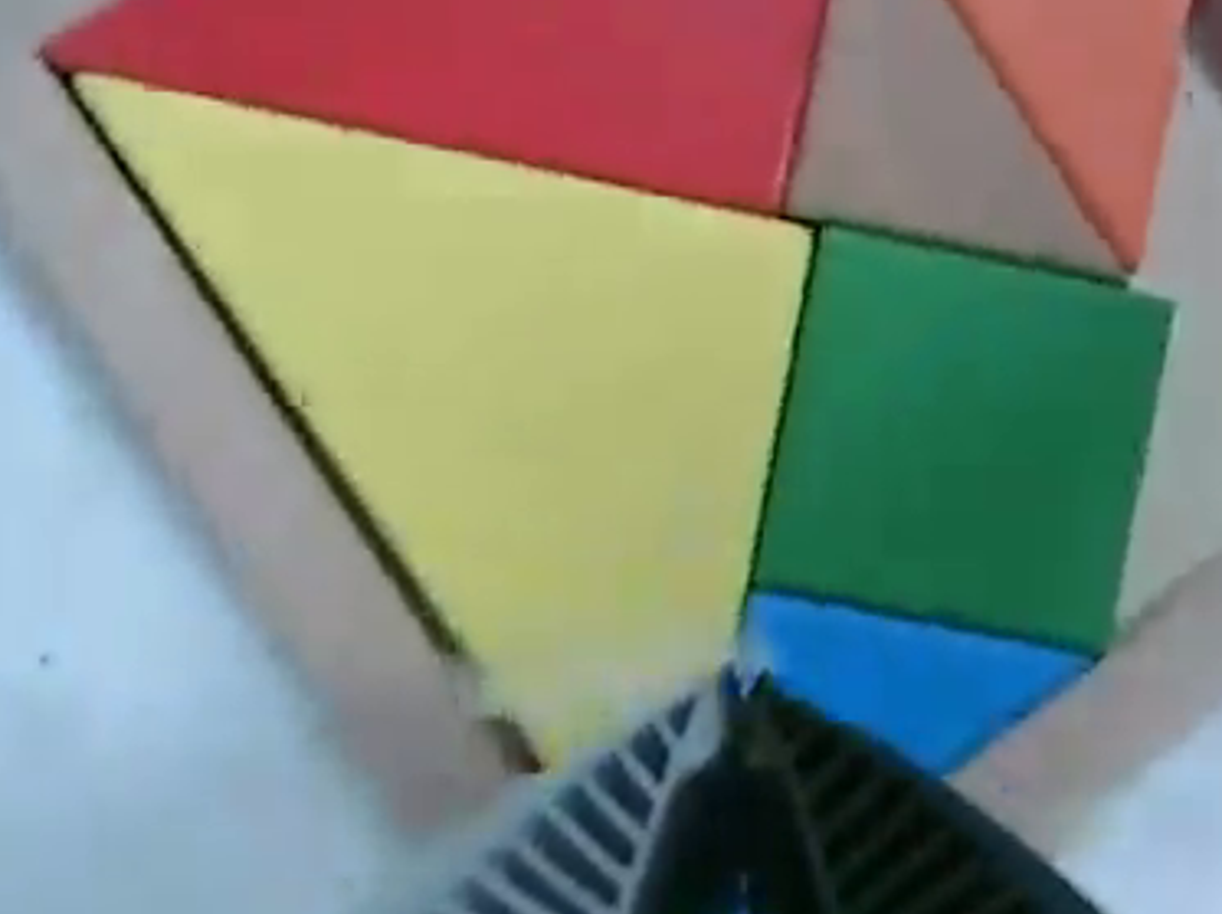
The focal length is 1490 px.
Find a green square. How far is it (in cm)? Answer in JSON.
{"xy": [968, 417], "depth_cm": 13.4}
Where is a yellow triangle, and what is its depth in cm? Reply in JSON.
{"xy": [538, 361], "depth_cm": 13.1}
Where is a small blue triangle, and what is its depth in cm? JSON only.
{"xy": [932, 689], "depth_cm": 13.4}
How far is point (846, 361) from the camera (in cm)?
13.3
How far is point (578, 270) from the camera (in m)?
0.13
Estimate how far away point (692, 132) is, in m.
0.13
